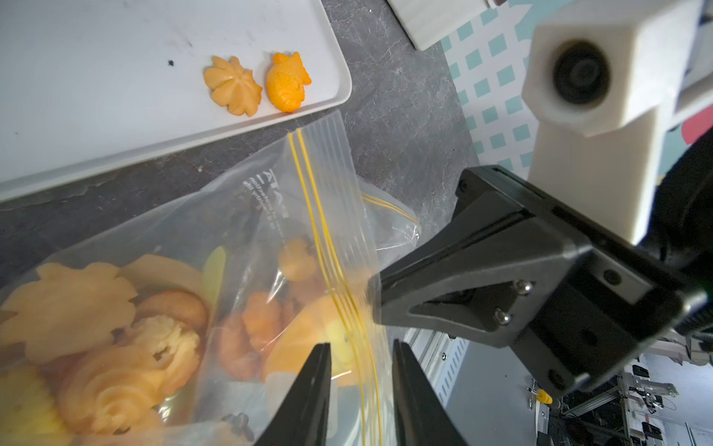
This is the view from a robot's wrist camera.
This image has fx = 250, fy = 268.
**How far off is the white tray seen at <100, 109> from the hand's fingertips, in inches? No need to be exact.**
approximately 8 in

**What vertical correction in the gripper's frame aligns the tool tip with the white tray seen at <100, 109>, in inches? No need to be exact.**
3 in up

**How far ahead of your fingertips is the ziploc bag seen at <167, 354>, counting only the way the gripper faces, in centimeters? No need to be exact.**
approximately 2 cm

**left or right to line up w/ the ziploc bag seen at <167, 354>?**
left

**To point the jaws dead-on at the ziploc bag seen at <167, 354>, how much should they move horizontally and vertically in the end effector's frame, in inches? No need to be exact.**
4 in left; 1 in down

